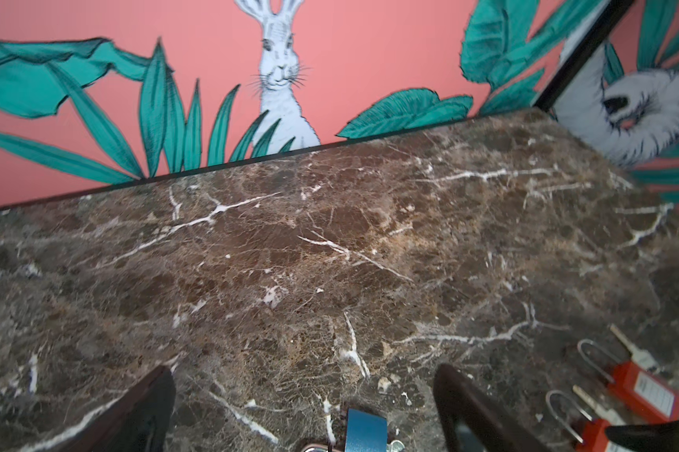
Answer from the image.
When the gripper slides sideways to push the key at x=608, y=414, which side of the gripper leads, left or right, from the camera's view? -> Right
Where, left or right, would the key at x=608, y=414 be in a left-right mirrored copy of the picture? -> Left
